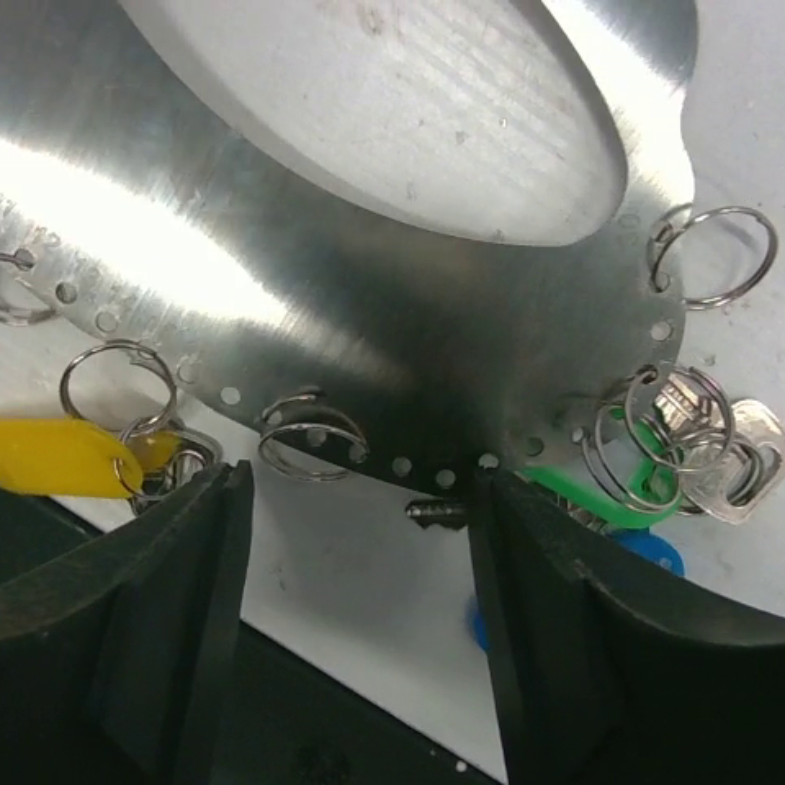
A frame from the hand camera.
Would shoving the yellow tag at (x=38, y=457) rightward bring it closer to the middle of the picture? Answer: yes
Would the yellow tag at (x=38, y=457) be on the left or right hand side of a person facing the camera head-on? Answer: right
